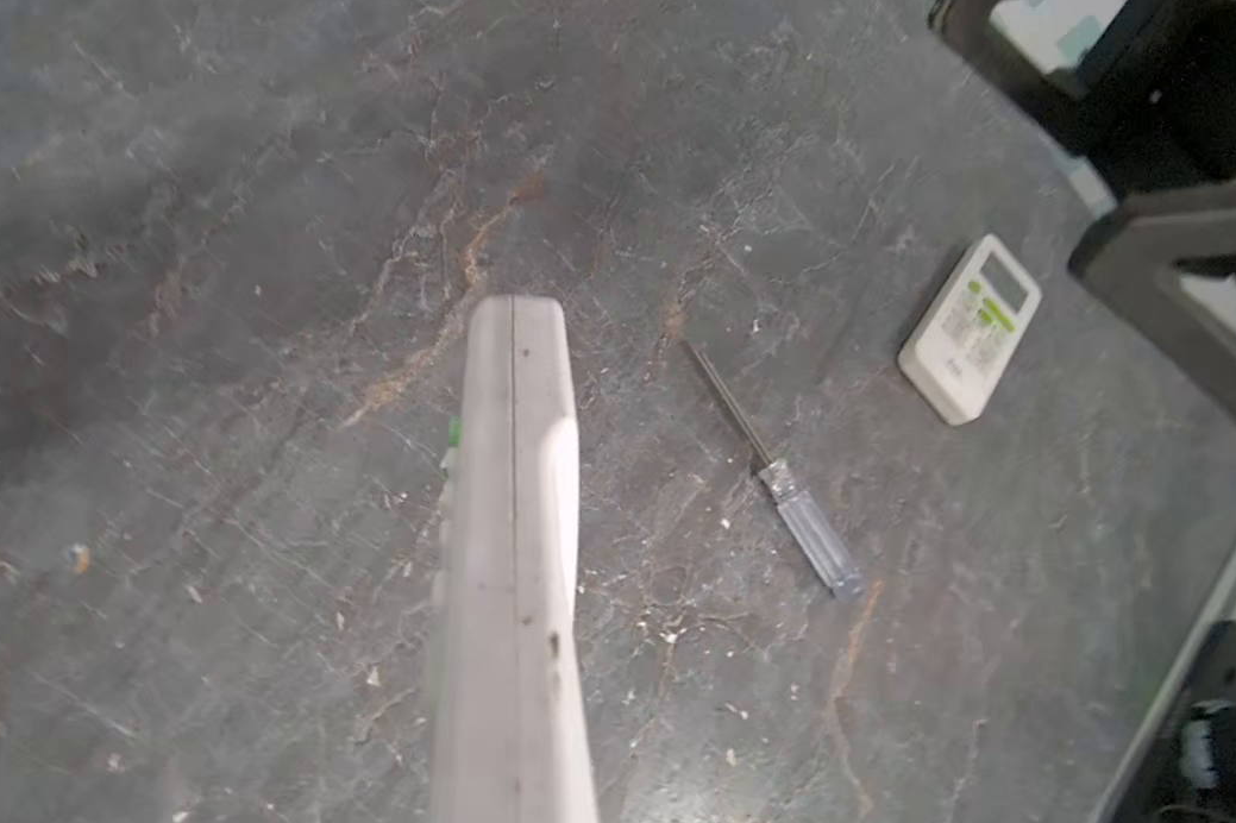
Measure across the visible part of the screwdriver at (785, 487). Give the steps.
Real span: about 14.4 cm
Endpoints: (694, 343), (852, 593)
Span in the image = sqrt((852 - 694)^2 + (593 - 343)^2) = 296 px
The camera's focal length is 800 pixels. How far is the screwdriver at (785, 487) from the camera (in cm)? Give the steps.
Distance from the camera = focal length * real span / span in the image = 800 * 14.4 / 296 = 38.9 cm
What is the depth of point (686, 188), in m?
0.458
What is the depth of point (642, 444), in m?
0.390
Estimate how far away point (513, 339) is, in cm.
13.5
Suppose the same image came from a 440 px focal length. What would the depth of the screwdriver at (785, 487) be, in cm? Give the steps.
Distance from the camera = focal length * real span / span in the image = 440 * 14.4 / 296 = 21.4 cm
